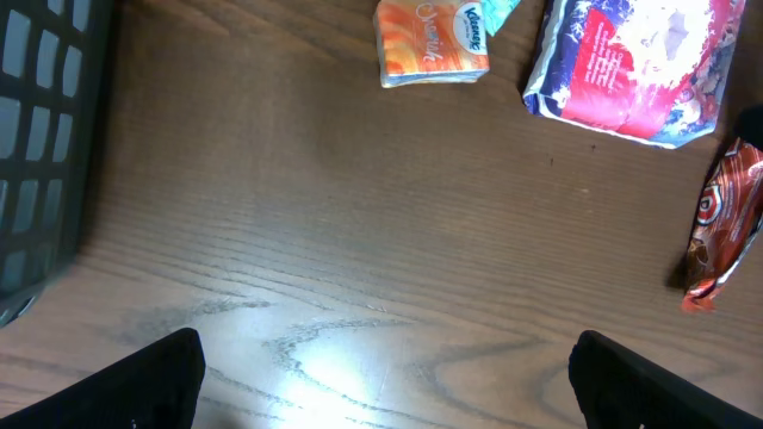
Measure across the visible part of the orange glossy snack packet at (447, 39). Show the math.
Actual size ≈ 7.3 cm
Endpoints: (378, 44), (485, 37)
Apparent size = √((485 − 378)² + (44 − 37)²) = 107 px
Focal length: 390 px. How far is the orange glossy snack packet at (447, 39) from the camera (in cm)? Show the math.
Distance = focal length × actual size ÷ apparent size = 390 × 7.3 ÷ 107 = 26.6 cm
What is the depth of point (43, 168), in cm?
20.9
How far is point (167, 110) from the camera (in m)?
0.266
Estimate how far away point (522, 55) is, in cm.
29.6
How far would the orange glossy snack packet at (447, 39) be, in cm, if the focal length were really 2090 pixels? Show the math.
Distance = focal length × actual size ÷ apparent size = 2090 × 7.3 ÷ 107 = 142.6 cm
